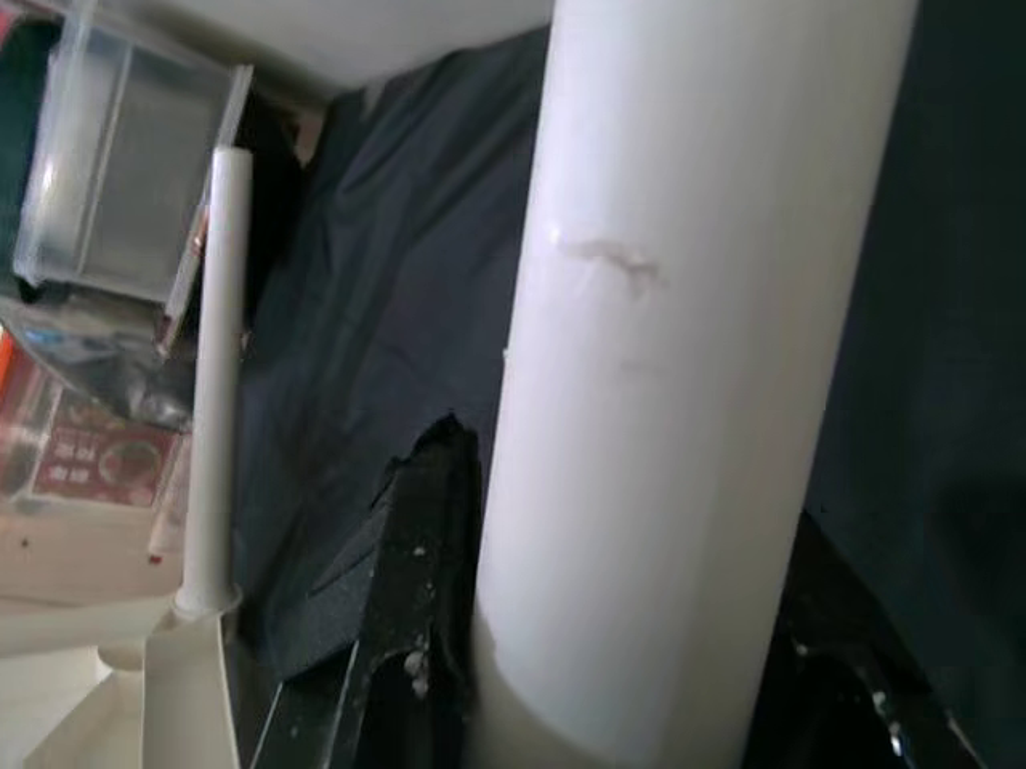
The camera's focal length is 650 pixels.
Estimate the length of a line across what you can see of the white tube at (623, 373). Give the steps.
True size ≈ 3.0 cm
Opposite edges: (507, 357), (824, 401)
Apparent size = sqrt((824 - 507)^2 + (401 - 357)^2) = 320 px
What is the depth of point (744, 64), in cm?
5.2
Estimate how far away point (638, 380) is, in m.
0.06
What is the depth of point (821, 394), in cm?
5.9
